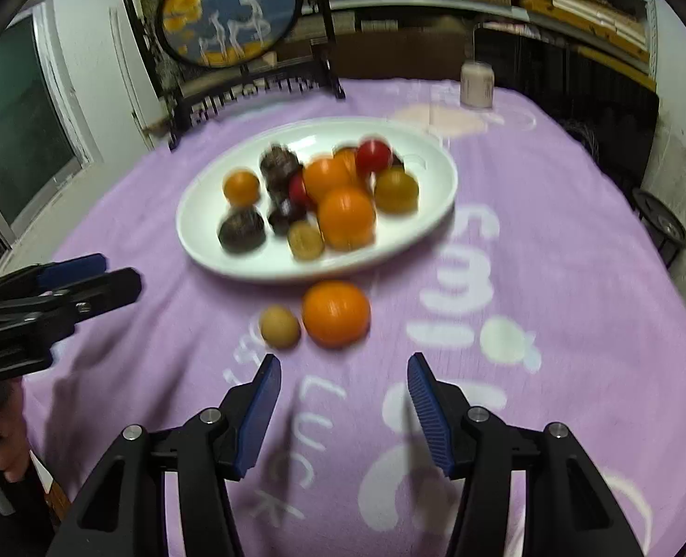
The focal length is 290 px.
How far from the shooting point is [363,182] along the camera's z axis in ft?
0.770

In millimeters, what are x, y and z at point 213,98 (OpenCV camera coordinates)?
(-289, -405, 499)

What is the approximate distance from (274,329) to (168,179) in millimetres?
367

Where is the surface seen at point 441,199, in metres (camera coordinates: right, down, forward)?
(0.074, -0.060, 0.204)

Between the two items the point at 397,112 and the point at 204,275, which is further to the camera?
the point at 397,112

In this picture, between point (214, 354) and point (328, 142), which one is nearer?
point (214, 354)

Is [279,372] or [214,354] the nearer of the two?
[279,372]

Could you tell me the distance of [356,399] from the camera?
14.5 centimetres

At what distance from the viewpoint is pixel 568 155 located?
27.9 cm

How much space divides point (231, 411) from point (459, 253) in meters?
0.181

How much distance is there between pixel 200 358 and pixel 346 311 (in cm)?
10.6

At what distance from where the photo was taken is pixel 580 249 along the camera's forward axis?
7.19 inches

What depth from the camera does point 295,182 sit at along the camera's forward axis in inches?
9.19

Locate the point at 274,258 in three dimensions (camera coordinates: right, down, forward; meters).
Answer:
(-0.052, -0.016, 0.214)

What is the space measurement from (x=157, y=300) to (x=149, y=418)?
0.338 ft

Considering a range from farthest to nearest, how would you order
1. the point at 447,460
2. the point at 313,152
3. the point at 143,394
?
the point at 313,152 → the point at 143,394 → the point at 447,460

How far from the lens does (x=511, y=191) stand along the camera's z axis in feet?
0.790

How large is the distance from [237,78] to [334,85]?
0.212 m

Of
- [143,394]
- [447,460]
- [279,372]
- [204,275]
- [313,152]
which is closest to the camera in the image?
[447,460]

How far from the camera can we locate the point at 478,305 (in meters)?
0.168

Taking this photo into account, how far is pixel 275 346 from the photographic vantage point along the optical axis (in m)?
0.163

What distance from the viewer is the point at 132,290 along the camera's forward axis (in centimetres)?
11.8

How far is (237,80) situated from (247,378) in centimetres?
61.2
